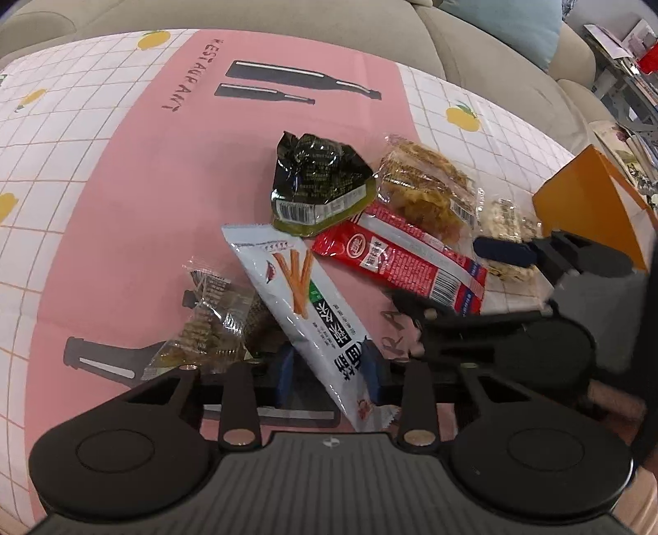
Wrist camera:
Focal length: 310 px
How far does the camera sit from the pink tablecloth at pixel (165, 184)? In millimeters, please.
around 197 millimeters
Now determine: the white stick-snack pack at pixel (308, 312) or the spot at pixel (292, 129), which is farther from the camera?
the spot at pixel (292, 129)
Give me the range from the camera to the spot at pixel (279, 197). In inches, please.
around 7.6 inches
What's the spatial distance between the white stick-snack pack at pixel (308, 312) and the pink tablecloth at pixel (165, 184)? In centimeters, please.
around 14.9 centimeters
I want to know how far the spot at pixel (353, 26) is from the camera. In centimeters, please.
around 39.1 centimeters
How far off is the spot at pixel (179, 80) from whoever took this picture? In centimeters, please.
around 24.4 centimeters
